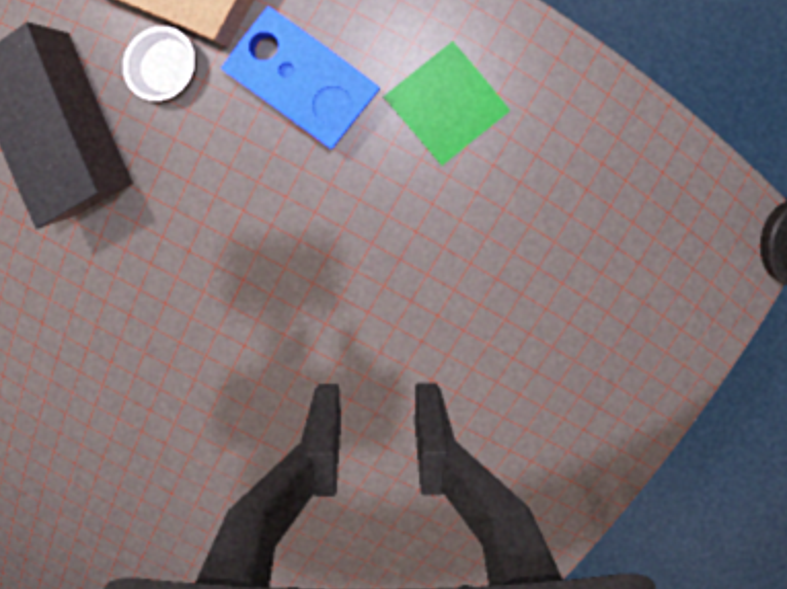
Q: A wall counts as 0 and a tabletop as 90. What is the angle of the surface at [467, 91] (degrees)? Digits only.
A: 90
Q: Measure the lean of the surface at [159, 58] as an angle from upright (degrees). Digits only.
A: 89
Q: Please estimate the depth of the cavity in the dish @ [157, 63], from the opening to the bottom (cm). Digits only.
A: 2
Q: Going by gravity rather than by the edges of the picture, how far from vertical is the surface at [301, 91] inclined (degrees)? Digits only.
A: 89
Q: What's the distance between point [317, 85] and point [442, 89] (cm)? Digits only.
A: 11
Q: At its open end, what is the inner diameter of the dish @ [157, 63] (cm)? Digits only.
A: 6
